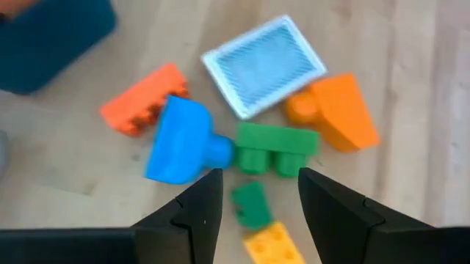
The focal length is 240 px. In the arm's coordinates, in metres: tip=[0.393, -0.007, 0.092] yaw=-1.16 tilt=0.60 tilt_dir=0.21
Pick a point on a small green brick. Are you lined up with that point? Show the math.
Small green brick: pixel (251, 205)
Going straight down, the gripper lands at: (234, 183)
Offset right in the picture ~ 0.008 m
Offset up in the picture ~ -0.017 m
Picture right, in the arm's axes = (cos(yaw), sin(yaw)) = (cos(-1.16), sin(-1.16)) = (0.399, -0.917)
Picture up, in the arm's axes = (-sin(yaw), cos(yaw)) = (0.917, 0.399)
Move = offset right * picture right + offset up * picture up = 0.008 * (0.399, -0.917) + (-0.017) * (0.917, 0.399) = (-0.012, -0.014) m
Target = tip + move = (0.393, -0.007) + (-0.012, -0.014) = (0.381, -0.021) m
Distance to move = sqrt((-0.012)**2 + (-0.014)**2) = 0.018 m
Lined up (within 0.02 m)? 0.018 < 0.02, so yes
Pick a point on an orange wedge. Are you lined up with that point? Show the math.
Orange wedge: pixel (338, 110)
Going straight down, the gripper lands at: (234, 183)
Offset right in the picture ~ 0.079 m
Offset up in the picture ~ 0.055 m
Picture right, in the arm's axes = (cos(yaw), sin(yaw)) = (cos(-1.16), sin(-1.16)) = (0.399, -0.917)
Picture up, in the arm's axes = (-sin(yaw), cos(yaw)) = (0.917, 0.399)
Move = offset right * picture right + offset up * picture up = 0.079 * (0.399, -0.917) + 0.055 * (0.917, 0.399) = (0.082, -0.050) m
Target = tip + move = (0.393, -0.007) + (0.082, -0.050) = (0.475, -0.057) m
Distance to move = sqrt(0.082**2 + (-0.050)**2) = 0.096 m
Lined up (within 0.02 m)? 0.096 >= 0.02, so no
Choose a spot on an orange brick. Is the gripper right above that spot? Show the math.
Orange brick: pixel (143, 106)
Going straight down, the gripper lands at: (234, 183)
Offset right in the picture ~ -0.071 m
Offset up in the picture ~ 0.054 m
Picture right, in the arm's axes = (cos(yaw), sin(yaw)) = (cos(-1.16), sin(-1.16)) = (0.399, -0.917)
Picture up, in the arm's axes = (-sin(yaw), cos(yaw)) = (0.917, 0.399)
Move = offset right * picture right + offset up * picture up = -0.071 * (0.399, -0.917) + 0.054 * (0.917, 0.399) = (0.021, 0.087) m
Target = tip + move = (0.393, -0.007) + (0.021, 0.087) = (0.414, 0.080) m
Distance to move = sqrt(0.021**2 + 0.087**2) = 0.089 m
Lined up (within 0.02 m)? 0.089 >= 0.02, so no
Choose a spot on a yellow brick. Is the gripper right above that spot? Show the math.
Yellow brick: pixel (275, 246)
Going straight down, the gripper lands at: (234, 183)
Offset right in the picture ~ 0.027 m
Offset up in the picture ~ -0.046 m
Picture right, in the arm's axes = (cos(yaw), sin(yaw)) = (cos(-1.16), sin(-1.16)) = (0.399, -0.917)
Picture up, in the arm's axes = (-sin(yaw), cos(yaw)) = (0.917, 0.399)
Move = offset right * picture right + offset up * picture up = 0.027 * (0.399, -0.917) + (-0.046) * (0.917, 0.399) = (-0.031, -0.043) m
Target = tip + move = (0.393, -0.007) + (-0.031, -0.043) = (0.362, -0.050) m
Distance to move = sqrt((-0.031)**2 + (-0.043)**2) = 0.053 m
Lined up (within 0.02 m)? 0.053 >= 0.02, so no
